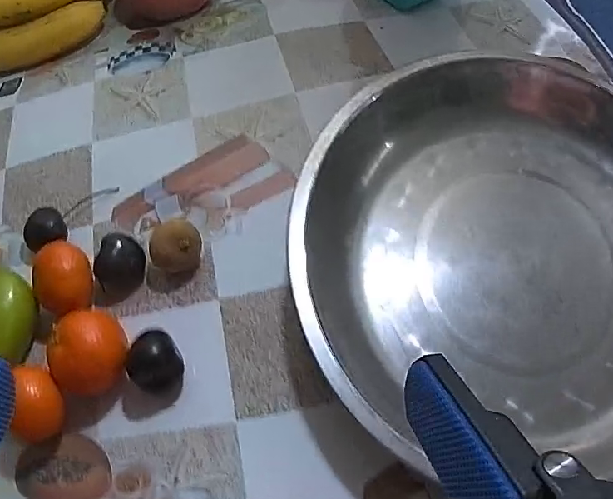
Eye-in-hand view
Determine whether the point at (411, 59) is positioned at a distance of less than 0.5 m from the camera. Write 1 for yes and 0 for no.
1
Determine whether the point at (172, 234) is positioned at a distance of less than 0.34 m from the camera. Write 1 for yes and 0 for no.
1
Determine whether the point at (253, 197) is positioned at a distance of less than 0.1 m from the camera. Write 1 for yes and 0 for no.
0
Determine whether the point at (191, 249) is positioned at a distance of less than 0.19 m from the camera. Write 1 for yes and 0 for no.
0
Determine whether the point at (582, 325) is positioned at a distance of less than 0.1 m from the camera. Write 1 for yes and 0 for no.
0
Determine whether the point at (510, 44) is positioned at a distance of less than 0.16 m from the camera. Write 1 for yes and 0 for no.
0
